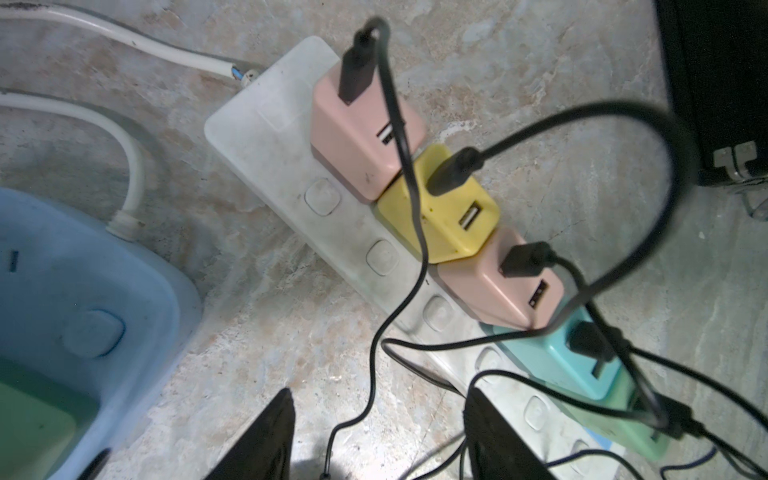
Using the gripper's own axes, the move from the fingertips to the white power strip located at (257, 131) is 0.06 m to the left, 0.07 m up and 0.08 m forward.
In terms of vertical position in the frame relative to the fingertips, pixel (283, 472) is further down.
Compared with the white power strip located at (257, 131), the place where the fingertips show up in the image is lower.
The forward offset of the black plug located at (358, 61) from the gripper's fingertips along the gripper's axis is 0.03 m.
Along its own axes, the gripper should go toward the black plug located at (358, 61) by 0.01 m to the left and 0.10 m up.
